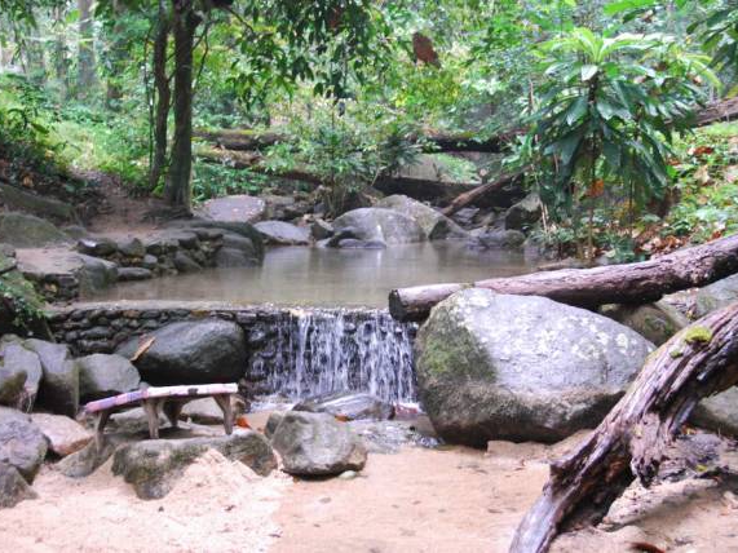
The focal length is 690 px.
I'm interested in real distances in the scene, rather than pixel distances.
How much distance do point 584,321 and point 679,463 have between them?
49.4 inches

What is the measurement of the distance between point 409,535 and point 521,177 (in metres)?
12.2

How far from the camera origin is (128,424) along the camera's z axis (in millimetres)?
4544

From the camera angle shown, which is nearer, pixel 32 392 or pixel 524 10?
pixel 32 392

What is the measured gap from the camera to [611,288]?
5.10 m

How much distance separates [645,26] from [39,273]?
12.2m

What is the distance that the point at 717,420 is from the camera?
420cm

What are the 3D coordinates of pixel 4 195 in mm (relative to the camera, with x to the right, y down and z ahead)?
(-4576, -1014, 8767)

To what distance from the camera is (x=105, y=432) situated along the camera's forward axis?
4.49 m

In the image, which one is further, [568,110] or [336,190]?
[336,190]

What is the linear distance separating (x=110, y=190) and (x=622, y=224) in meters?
7.39

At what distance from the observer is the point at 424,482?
395 cm

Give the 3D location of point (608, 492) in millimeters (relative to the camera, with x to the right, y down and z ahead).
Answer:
(960, 869, 2777)

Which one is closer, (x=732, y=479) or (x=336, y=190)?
(x=732, y=479)

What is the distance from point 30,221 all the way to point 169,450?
17.7ft

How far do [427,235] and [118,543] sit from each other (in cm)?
1216

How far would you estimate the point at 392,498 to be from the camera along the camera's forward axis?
12.1 ft

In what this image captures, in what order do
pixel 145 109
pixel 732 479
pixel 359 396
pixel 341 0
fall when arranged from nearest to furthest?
pixel 732 479
pixel 341 0
pixel 359 396
pixel 145 109

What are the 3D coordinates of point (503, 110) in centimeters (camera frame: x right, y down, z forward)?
(288, -355, 1481)

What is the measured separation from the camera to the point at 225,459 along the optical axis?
382 centimetres

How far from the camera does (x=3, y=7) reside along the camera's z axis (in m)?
5.13

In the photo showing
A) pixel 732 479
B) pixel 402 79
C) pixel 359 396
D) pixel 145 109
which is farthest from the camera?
pixel 145 109

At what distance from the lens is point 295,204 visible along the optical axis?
1574cm
